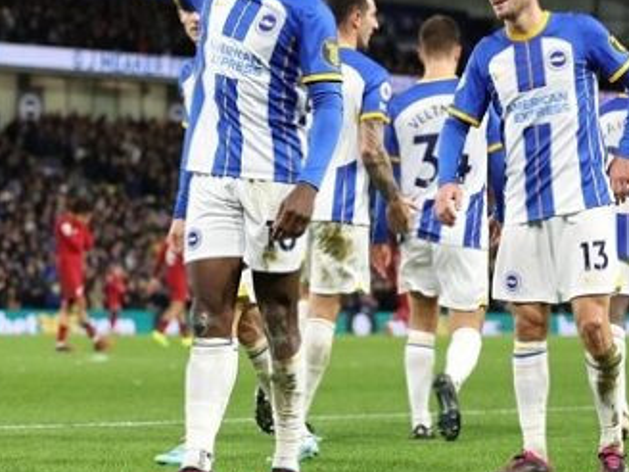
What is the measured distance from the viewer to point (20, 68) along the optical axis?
4737 cm

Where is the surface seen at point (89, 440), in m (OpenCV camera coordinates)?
(-1.32, 1.20, 11.38)

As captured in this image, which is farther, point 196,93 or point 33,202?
point 33,202

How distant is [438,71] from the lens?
41.7 feet

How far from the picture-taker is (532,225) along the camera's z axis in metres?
9.41

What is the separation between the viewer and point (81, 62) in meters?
48.4

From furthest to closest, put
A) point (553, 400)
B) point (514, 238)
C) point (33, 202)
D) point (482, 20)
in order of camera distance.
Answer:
point (482, 20) → point (33, 202) → point (553, 400) → point (514, 238)

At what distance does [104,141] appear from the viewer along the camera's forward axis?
50395 mm

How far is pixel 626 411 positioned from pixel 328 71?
16.0 feet

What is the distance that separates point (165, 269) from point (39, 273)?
228 inches

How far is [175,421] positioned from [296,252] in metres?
5.68

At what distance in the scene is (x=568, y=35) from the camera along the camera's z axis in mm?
9432

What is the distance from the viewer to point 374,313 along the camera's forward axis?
44990 mm

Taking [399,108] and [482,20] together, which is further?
[482,20]

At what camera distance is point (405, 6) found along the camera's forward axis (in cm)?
6169

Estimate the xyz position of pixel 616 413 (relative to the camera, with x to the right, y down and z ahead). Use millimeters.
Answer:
(1470, 863, 9367)

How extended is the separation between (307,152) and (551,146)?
1.96m

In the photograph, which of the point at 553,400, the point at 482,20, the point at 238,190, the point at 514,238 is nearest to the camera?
the point at 238,190

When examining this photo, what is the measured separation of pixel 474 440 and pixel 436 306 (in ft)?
4.12

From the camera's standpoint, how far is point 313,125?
7.87 metres

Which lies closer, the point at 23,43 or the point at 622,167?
the point at 622,167

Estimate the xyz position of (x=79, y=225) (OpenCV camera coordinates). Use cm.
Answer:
(-341, -15, 2808)

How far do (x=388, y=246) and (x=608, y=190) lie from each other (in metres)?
3.61
